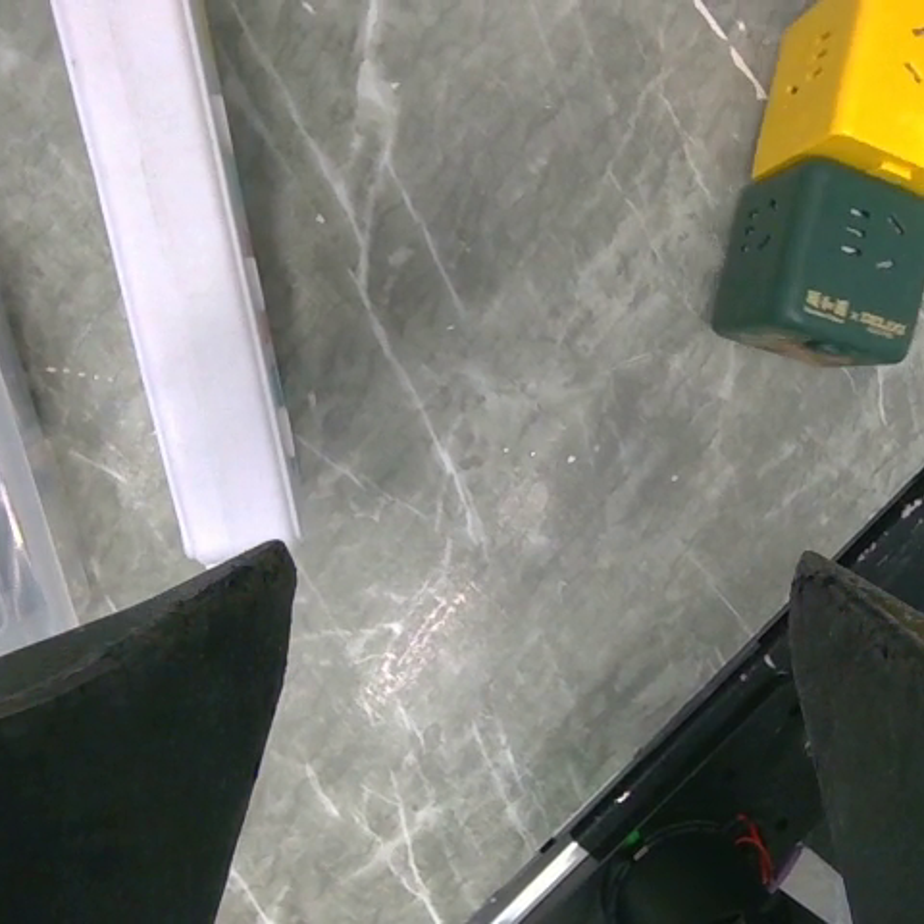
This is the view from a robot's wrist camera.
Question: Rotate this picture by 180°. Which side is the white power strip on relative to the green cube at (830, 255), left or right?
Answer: Right.

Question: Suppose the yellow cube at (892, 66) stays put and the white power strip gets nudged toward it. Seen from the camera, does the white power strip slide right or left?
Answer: Right.

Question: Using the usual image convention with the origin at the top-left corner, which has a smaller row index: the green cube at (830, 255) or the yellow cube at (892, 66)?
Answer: The yellow cube.

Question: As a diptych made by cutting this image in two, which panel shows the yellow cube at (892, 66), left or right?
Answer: Right.

